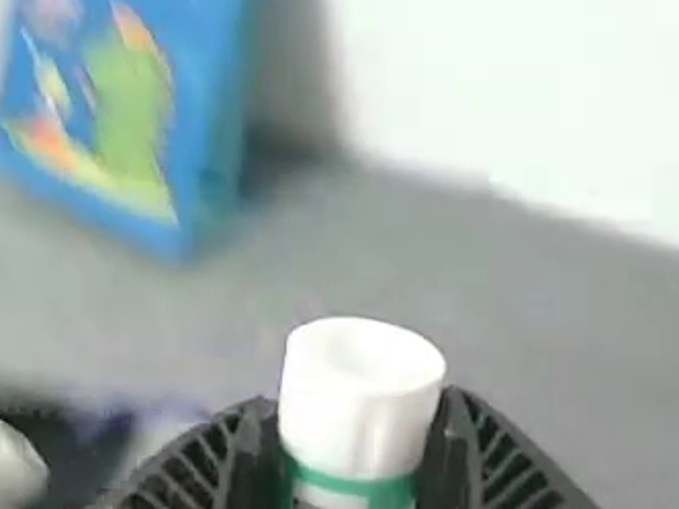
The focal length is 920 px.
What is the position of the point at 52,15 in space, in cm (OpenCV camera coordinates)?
(-18.7, -15.7, 62.4)

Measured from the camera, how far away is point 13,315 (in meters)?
0.57

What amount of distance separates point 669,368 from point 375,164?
0.26 metres

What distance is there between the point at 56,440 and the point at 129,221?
1.266 feet

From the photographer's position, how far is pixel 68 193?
0.63 meters

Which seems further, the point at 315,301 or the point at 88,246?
the point at 88,246

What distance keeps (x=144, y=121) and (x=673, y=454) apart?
1.213ft

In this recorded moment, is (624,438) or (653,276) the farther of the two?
(653,276)

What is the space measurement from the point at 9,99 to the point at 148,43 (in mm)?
137

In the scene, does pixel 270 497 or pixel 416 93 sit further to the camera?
pixel 416 93

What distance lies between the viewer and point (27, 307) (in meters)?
0.57

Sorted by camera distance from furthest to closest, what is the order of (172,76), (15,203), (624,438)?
(15,203) → (172,76) → (624,438)

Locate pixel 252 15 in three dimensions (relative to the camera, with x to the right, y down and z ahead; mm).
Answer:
(-51, -142, 555)

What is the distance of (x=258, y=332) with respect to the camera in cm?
52.7

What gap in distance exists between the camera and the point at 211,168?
0.58 meters

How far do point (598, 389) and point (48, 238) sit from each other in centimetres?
37.3

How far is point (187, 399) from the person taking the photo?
1.627 feet

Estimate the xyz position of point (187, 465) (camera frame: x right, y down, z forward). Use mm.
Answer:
(-18, 25, 110)

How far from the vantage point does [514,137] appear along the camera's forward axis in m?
0.56

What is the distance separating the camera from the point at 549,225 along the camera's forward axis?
561mm

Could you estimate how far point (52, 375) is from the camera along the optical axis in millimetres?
525

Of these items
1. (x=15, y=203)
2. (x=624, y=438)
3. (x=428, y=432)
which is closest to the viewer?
(x=428, y=432)

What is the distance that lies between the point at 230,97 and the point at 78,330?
165mm
